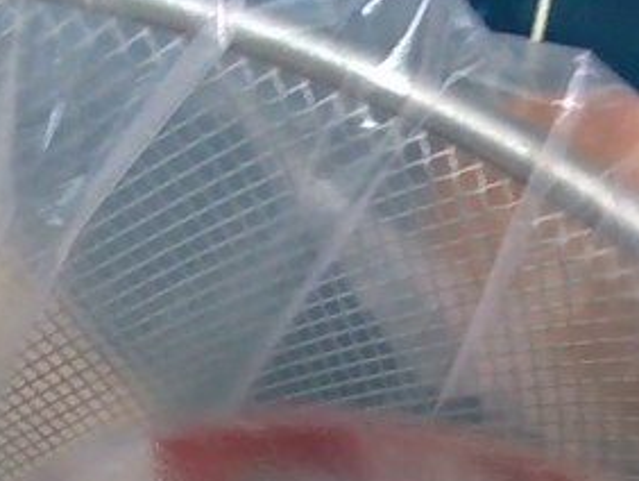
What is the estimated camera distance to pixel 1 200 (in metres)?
0.130

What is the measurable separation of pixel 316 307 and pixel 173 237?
0.079ft

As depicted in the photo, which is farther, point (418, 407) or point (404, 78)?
point (418, 407)

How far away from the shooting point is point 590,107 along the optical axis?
11.3 centimetres

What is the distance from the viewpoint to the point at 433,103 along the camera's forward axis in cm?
11.4

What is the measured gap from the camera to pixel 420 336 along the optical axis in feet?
0.438

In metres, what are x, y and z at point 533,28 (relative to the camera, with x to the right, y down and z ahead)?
(0.030, -0.030, 0.124)

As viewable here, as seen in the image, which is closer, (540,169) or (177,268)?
(540,169)

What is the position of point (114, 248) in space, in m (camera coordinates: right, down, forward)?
(-0.030, 0.001, 0.136)

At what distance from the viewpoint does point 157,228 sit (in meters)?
0.133

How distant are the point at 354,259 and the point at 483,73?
3.4 cm

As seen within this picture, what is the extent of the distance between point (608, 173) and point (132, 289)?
7.4cm

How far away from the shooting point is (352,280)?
134mm

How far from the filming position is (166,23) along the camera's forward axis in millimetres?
114

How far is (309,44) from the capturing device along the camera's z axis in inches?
4.49

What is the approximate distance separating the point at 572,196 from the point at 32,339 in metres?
0.090

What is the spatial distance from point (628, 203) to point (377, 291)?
0.040 metres

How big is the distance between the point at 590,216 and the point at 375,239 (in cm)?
3.2

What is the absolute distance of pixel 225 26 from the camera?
0.371ft

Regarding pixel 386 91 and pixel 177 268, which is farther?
pixel 177 268

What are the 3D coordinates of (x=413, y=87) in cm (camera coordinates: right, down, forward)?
(1.2, -1.9, 11.4)
